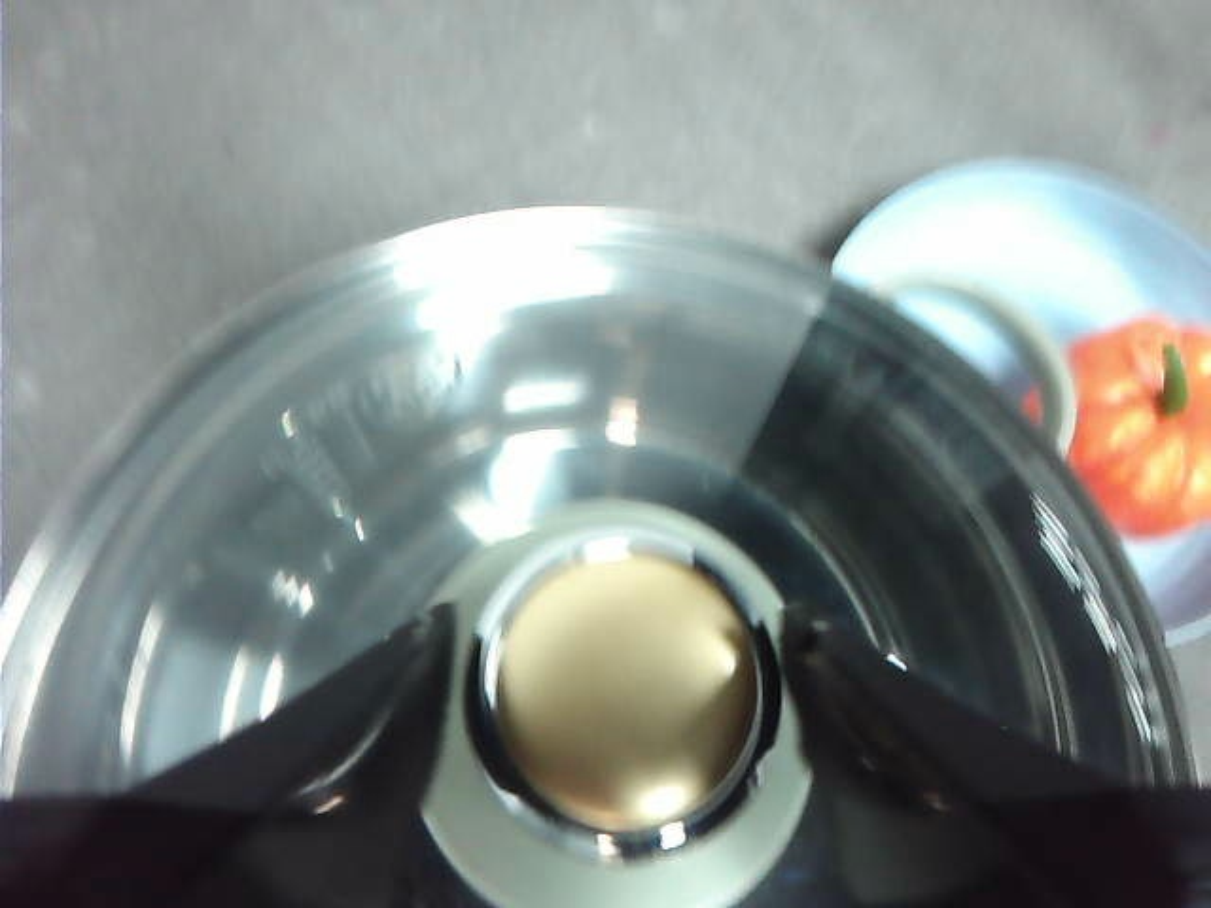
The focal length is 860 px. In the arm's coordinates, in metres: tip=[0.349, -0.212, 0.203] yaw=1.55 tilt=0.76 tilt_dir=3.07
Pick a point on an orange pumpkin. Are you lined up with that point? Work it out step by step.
Orange pumpkin: pixel (1141, 443)
Where the gripper would land if lowered vertically: (619, 629)
Offset right in the image ≈ 0.198 m
Offset up in the image ≈ 0.101 m
Image right, in the arm's axes = (cos(yaw), sin(yaw)) = (cos(1.55), sin(1.55)) = (0.021, 1.000)
Image up, in the arm's axes = (-sin(yaw), cos(yaw)) = (-1.000, 0.021)
Move = offset right × image right + offset up × image up = 0.198 × (0.021, 1.000) + 0.101 × (-1.000, 0.021) = (-0.097, 0.200) m
New position = tip + move = (0.349, -0.212) + (-0.097, 0.200) = (0.252, -0.012) m
Distance to move = √((-0.097)² + 0.200²) = 0.222 m
Lined up (within 0.02 m)? 0.222 ≥ 0.02, so no
